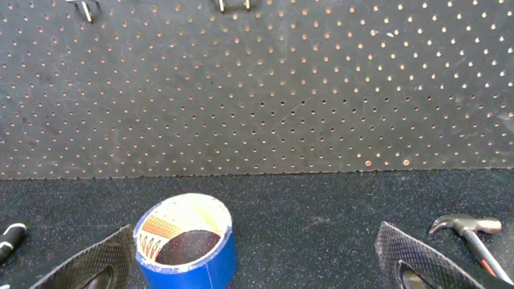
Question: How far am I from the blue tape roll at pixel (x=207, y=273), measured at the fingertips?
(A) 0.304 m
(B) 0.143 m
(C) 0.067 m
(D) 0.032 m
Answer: B

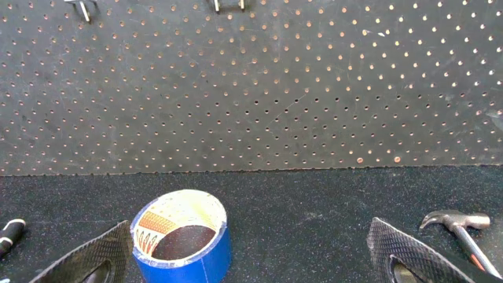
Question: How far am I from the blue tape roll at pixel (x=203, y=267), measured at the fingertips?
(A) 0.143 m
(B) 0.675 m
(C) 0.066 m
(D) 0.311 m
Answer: A

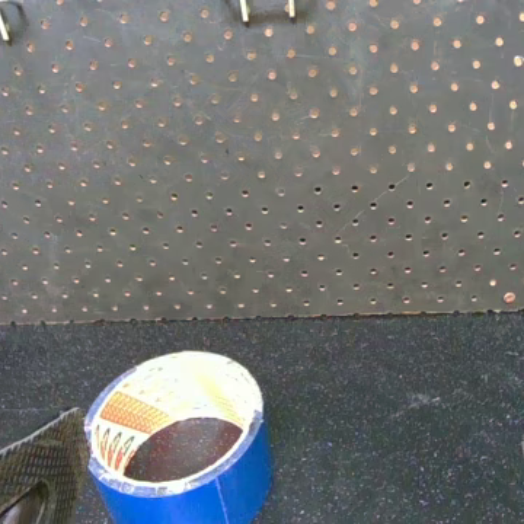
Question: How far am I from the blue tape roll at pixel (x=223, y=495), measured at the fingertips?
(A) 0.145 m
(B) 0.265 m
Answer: A

